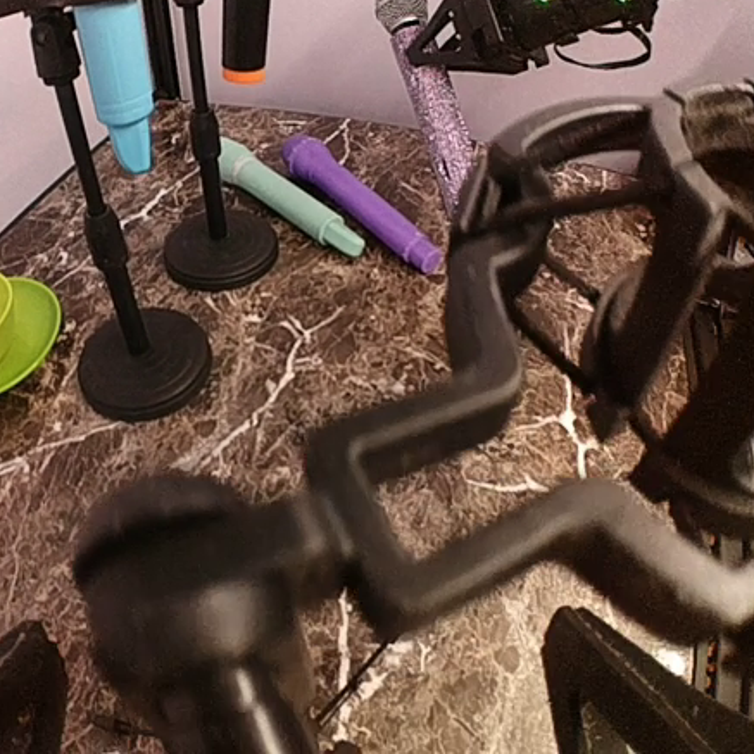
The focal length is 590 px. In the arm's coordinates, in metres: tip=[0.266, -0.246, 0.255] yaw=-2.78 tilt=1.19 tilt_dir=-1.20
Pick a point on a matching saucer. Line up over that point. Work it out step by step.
Matching saucer: at (33, 351)
Spot straight below the gripper: (307, 656)
Gap right in the picture ≈ -0.231 m
Gap up in the picture ≈ 0.296 m
Picture right, in the arm's axes = (cos(yaw), sin(yaw)) = (cos(-2.78), sin(-2.78)) = (-0.935, -0.354)
Picture up, in the arm's axes = (-sin(yaw), cos(yaw)) = (0.354, -0.935)
Move = gap right · picture right + gap up · picture up = -0.231 · (-0.935, -0.354) + 0.296 · (0.354, -0.935) = (0.321, -0.195) m
Target = tip + move = (0.266, -0.246) + (0.321, -0.195) = (0.587, -0.441) m
Length of the move = √(0.321² + (-0.195)²) = 0.376 m
Lined up before moving (within 0.02 m)? 0.376 ≥ 0.02, so no
